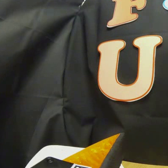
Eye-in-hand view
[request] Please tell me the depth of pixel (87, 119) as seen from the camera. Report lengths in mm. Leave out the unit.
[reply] 815
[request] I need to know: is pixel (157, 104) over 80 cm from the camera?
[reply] No.
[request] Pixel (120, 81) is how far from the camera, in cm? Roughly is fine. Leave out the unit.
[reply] 61
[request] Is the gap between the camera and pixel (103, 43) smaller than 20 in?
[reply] No.
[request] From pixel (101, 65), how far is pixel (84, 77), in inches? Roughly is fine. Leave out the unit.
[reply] 7
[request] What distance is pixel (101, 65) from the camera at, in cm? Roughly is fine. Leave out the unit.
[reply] 71
